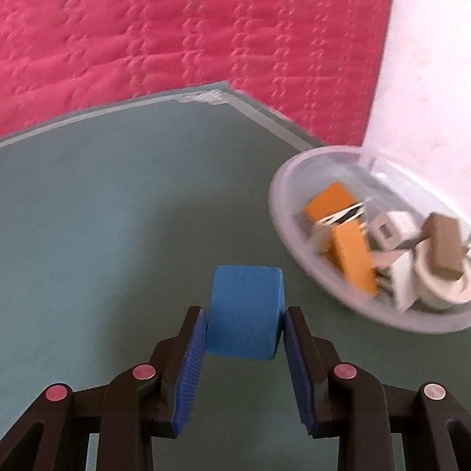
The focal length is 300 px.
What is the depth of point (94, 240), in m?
0.224
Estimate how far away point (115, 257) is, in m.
0.214
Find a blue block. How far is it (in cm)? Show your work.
Position in the image: (246, 301)
Endpoints: (241, 357), (251, 266)
Size in the image = √((251 - 241)² + (357 - 266)²) = 92 px
Actual size ≈ 3.7 cm
Distance = focal length × actual size / size in the image = 300 × 3.7 / 92 = 12.1 cm
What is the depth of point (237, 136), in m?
0.373
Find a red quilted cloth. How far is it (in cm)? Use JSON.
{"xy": [92, 2], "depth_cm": 30.9}
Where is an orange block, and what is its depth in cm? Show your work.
Position in the image: (336, 198)
Endpoints: (310, 219), (348, 190)
Size in the image = √((348 - 310)² + (219 - 190)²) = 48 px
Actual size ≈ 4.3 cm
Distance = focal length × actual size / size in the image = 300 × 4.3 / 48 = 26.9 cm
